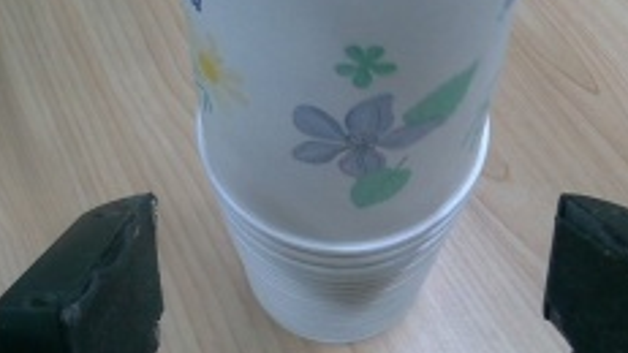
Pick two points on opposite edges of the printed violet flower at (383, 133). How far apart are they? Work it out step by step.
Actual size ≈ 2.7 cm
Endpoints: (293, 148), (436, 125)
Size in pixels = √((436 − 293)² + (148 − 125)²) = 145 px
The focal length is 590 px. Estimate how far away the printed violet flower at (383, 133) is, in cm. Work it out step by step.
Depth = focal length × actual size ÷ size in pixels = 590 × 2.7 ÷ 145 = 11.0 cm
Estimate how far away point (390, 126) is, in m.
0.10
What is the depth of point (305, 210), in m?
0.13
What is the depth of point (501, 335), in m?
0.23
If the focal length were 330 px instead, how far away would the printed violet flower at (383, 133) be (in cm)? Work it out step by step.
Depth = focal length × actual size ÷ size in pixels = 330 × 2.7 ÷ 145 = 6.1 cm
